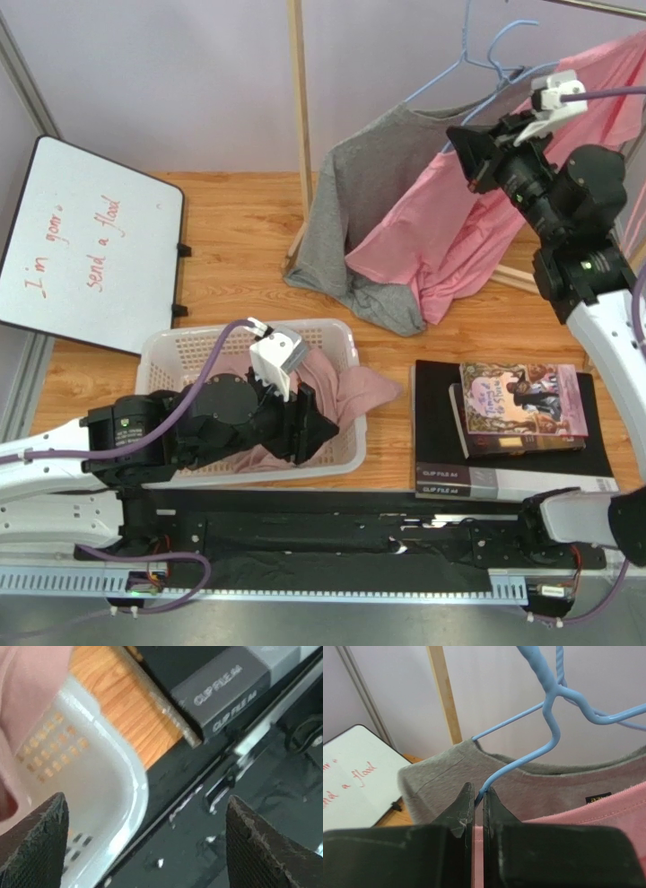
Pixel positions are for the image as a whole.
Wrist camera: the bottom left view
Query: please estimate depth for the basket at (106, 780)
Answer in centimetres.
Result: 29.0cm.
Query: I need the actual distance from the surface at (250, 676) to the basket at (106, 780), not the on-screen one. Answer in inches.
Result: 7.0in.
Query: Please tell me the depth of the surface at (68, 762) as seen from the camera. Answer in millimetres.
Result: 308mm.
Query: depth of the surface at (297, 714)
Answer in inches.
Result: 18.0in.
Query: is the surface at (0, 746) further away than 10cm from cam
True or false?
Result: True.
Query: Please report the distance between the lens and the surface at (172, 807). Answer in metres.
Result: 0.403m.
